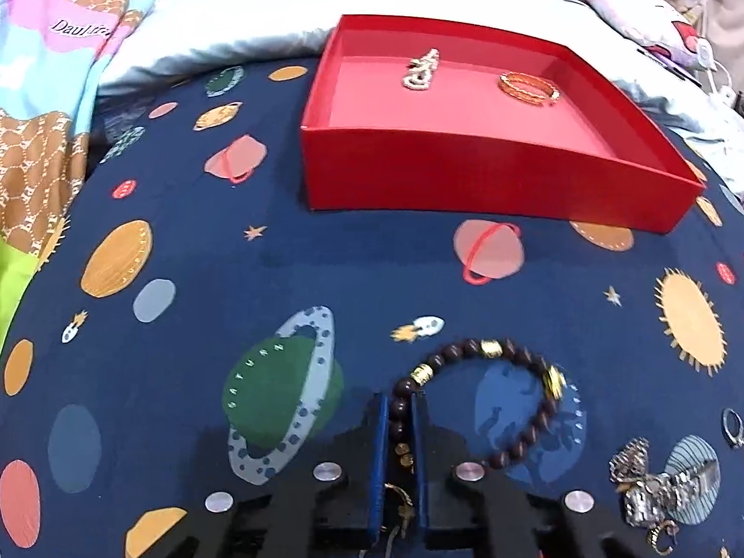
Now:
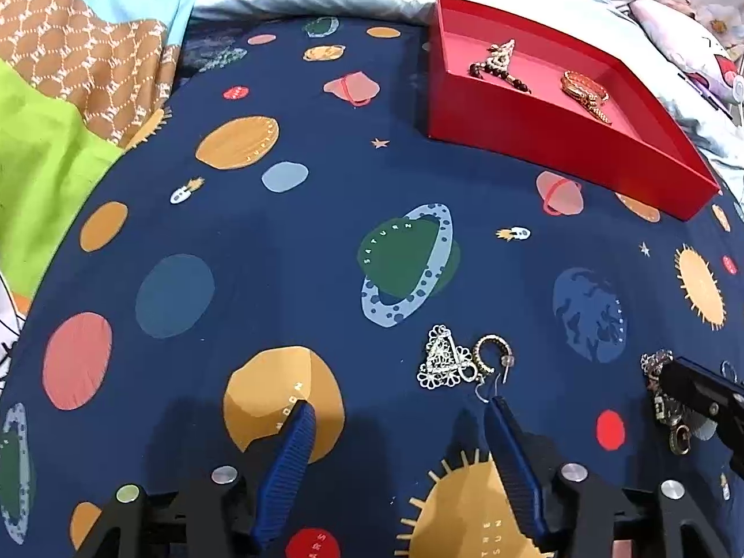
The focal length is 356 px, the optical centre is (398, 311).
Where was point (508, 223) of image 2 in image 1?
[410, 315]
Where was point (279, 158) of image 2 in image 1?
[151, 275]
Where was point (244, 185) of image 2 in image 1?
[116, 318]
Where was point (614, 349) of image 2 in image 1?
[567, 458]
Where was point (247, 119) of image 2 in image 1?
[127, 226]
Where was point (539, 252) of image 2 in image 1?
[456, 347]
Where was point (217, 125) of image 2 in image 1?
[103, 237]
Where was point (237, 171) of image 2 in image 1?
[112, 298]
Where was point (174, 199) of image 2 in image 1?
[65, 338]
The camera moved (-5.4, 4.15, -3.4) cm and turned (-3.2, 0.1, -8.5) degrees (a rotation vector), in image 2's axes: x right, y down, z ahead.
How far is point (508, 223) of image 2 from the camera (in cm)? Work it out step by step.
Match in image 1: (410, 315)
Lens distortion: small
With the camera's turn undone = (410, 315) rotated by (3.2, -0.1, 8.5) degrees = (410, 297)
Shift in x = 410 − 508 = -98 px
Pixels from centre = 410 − 398 = 12 px
Depth = (focal length × move right − pixels from centre × move ahead) / shift = (356 × (-5.4) − 12 × (-3.4)) / (-98) = (-1922.4 − (-40.8)) / (-98) = -1881.6 / (-98) = 19.2 cm
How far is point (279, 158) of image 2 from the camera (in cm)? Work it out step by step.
Match in image 1: (151, 275)
Lens distortion: too large to triangulate
Depth by eye ≈ 17.9 cm
